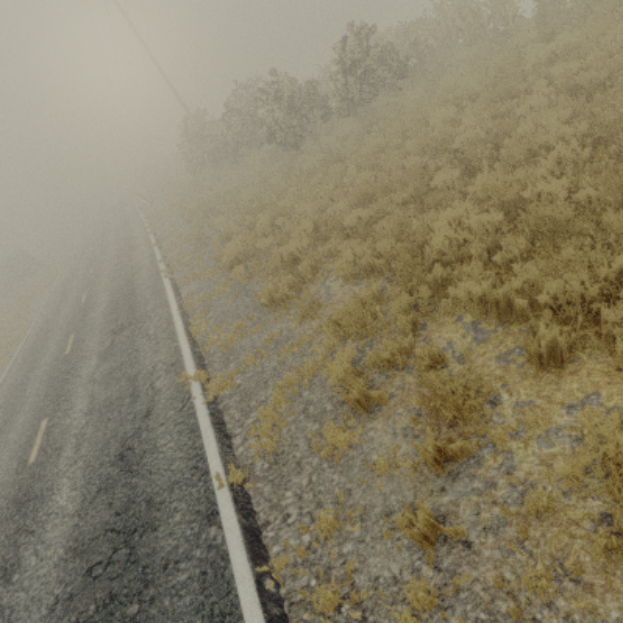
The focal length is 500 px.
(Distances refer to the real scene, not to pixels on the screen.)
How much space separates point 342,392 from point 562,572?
123 inches

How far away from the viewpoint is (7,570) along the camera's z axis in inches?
267

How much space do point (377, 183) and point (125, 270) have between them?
1300 centimetres

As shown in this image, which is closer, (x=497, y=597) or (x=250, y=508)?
(x=497, y=597)

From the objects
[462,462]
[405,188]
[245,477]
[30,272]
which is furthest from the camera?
[30,272]

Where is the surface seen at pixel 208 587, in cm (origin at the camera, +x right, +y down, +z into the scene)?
(-98, 261, 467)

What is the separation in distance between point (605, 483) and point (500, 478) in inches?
29.5

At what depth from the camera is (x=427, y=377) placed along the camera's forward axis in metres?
4.51

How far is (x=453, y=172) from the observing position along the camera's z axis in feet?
28.7

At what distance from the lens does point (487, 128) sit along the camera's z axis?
10.1 m

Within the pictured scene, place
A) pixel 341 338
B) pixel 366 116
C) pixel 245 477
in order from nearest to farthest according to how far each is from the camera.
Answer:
pixel 245 477, pixel 341 338, pixel 366 116

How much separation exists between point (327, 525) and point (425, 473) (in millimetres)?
1010

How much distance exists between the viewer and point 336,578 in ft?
13.8

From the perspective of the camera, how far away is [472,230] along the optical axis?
24.1 feet

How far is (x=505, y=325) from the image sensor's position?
5626mm

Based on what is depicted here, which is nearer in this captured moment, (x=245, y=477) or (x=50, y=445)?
(x=245, y=477)

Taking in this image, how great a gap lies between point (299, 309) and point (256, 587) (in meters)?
4.66

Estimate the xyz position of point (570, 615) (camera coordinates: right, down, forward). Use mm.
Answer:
(1603, 1887, 3128)

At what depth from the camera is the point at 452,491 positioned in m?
4.27

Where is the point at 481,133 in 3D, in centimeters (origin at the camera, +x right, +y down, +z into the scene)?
(317, -333, 948)

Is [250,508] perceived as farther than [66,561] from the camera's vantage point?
No

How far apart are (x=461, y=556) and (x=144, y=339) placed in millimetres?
9495
